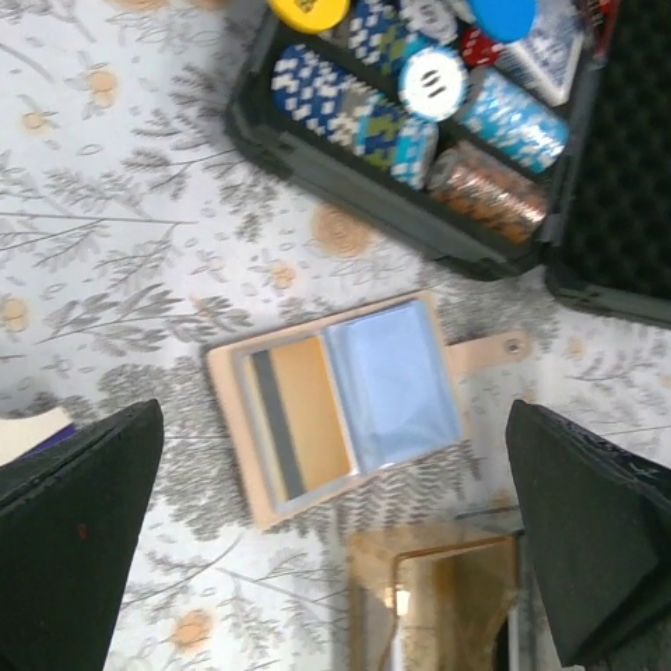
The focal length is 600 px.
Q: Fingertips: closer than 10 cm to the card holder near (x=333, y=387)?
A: No
